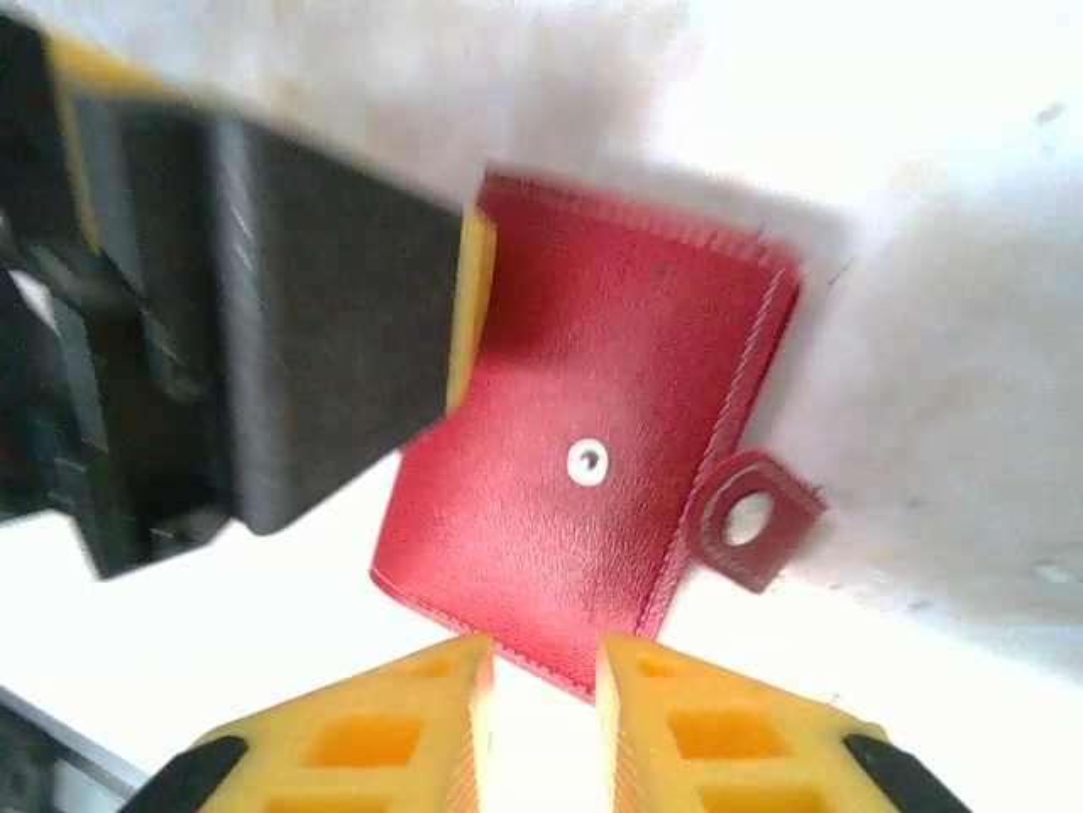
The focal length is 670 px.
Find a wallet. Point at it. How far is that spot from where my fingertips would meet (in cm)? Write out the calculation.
Where the fingertips would meet: pixel (546, 665), depth ≈ 9.3 cm
Wallet: pixel (554, 507), depth ≈ 14.3 cm
Forward = object depth - fingertip depth = 14.3 - 9.3 = 5.0 cm
Right of the fingertips ≈ 0.2 cm
Down from the fingertips ≈ -1.5 cm
Total distance = √(forward² + right² + down²) = √(5.0² + 0.2² + (-1.5)²) = 5.2 cm
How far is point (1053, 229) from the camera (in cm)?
11.5
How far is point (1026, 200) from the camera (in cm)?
11.6
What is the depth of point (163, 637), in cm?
24.2
